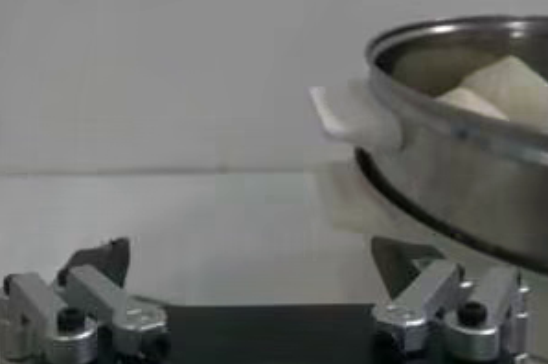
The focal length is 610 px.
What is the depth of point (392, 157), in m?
0.364
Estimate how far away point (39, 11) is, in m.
0.665
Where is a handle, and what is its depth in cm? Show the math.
Position in the image: (359, 124)
Edges: (322, 125), (390, 111)
Size in pixels = √((390 − 322)² + (125 − 111)²) = 69 px
Physical size ≈ 4.2 cm
Depth = focal length × physical size ÷ size in pixels = 610 × 4.2 ÷ 69 = 37.1 cm
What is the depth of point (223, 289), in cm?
52.3
